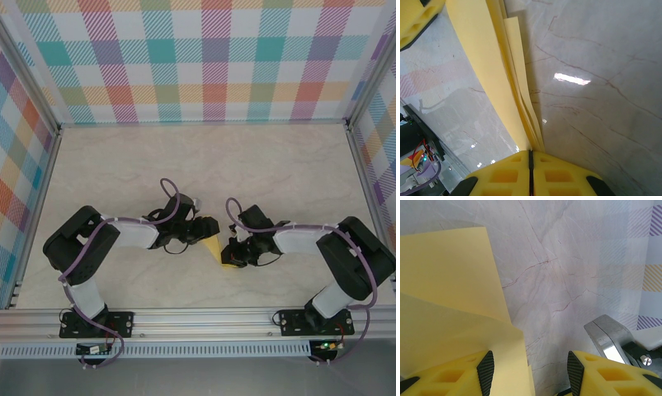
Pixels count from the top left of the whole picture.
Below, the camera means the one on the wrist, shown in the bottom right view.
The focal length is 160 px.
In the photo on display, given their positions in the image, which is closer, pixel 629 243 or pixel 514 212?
pixel 514 212

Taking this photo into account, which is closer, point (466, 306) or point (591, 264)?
point (466, 306)

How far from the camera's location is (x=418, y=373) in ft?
0.21

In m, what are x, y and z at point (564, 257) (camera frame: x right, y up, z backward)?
(0.033, 0.037, -0.145)

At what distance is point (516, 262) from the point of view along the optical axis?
104mm

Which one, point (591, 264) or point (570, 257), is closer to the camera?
point (570, 257)

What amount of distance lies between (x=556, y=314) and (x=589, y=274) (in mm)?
77

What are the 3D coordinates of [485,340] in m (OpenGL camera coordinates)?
(-0.025, -0.025, -0.095)

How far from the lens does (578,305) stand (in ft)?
0.59

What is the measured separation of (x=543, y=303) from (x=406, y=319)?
0.09 meters

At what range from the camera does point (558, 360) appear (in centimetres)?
16.3

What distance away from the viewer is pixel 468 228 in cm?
7.8

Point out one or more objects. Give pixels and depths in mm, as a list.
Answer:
- silver metal bracket (608, 339): 113 mm

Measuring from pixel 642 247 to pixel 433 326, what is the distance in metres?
0.49

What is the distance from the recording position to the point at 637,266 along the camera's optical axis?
39.4 centimetres

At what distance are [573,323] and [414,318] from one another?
148 millimetres

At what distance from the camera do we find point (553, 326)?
0.15m

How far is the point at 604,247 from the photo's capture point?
0.704 feet
